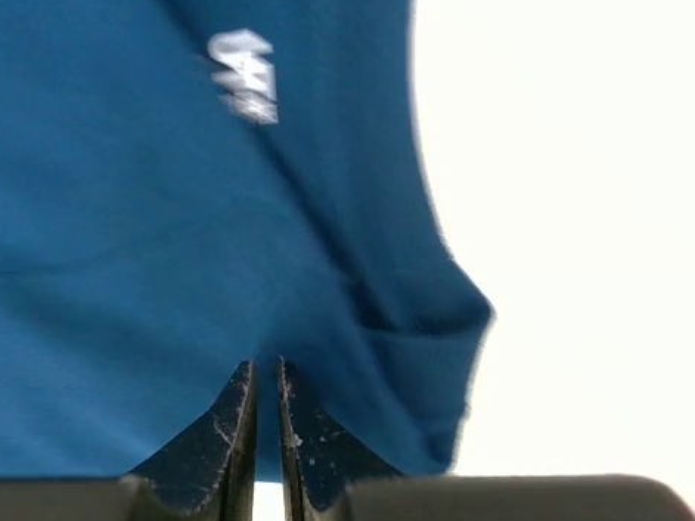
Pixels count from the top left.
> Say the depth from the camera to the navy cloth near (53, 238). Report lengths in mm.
148 millimetres
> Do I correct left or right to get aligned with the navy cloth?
left
